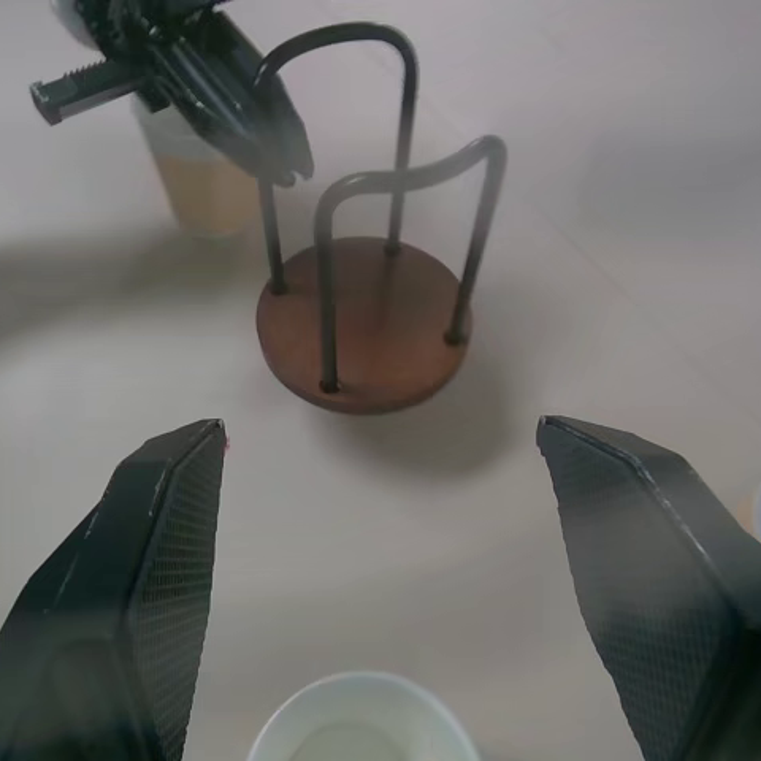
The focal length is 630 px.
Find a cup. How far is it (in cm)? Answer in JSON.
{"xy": [322, 722], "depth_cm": 25.6}
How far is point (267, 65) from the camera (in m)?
0.226
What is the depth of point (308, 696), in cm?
25.9
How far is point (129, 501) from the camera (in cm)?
7.2
